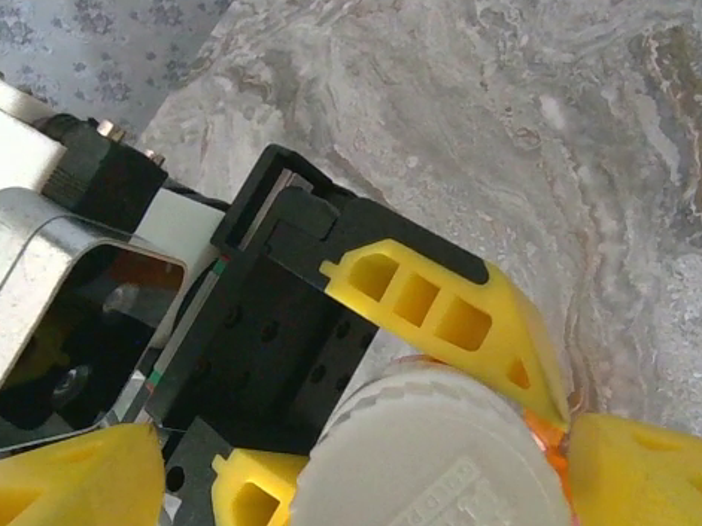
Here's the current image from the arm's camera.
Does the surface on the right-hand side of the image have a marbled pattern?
Yes, the surface has a marbled pattern.
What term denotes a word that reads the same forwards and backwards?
A palindrome.
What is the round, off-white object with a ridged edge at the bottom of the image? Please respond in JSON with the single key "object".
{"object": "bottle or jar cap"}
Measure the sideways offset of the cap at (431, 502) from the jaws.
Right by 0.9cm
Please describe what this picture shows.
The picture shows a close-up view of black and yellow gripper parts around a container with an off-white lid, above a grey-brown marbled surface with a floral-patterned area in the upper left corner.
